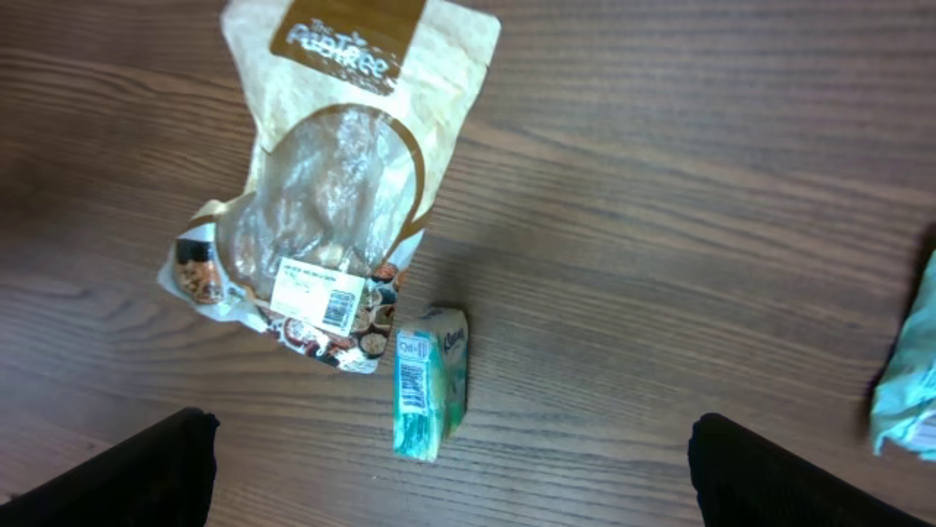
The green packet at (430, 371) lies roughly 15.3cm from the fingertips.
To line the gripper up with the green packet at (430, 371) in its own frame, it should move 1.8cm to the left and 8.2cm down.
